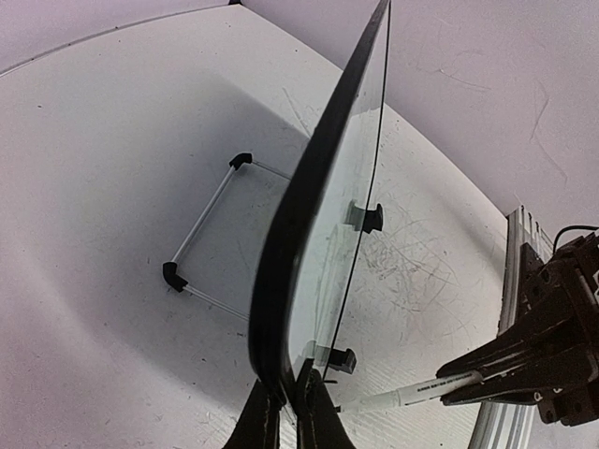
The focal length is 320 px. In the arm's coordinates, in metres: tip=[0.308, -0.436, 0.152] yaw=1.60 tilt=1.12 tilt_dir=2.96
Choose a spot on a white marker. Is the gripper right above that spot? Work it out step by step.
White marker: pixel (433, 388)
Where the gripper would land: (213, 399)
Offset right in the image ≈ 0.090 m
Offset up in the image ≈ -0.004 m
Image right, in the arm's axes = (cos(yaw), sin(yaw)) = (cos(1.60), sin(1.60)) = (-0.029, 1.000)
Image up, in the arm's axes = (-sin(yaw), cos(yaw)) = (-1.000, -0.029)
Move = offset right × image right + offset up × image up = 0.090 × (-0.029, 1.000) + (-0.004) × (-1.000, -0.029) = (0.001, 0.090) m
Target = tip + move = (0.308, -0.436) + (0.001, 0.090) = (0.309, -0.346) m
Distance to move = √(0.001² + 0.090²) = 0.090 m
Lined up (within 0.02 m)? 0.090 ≥ 0.02, so no
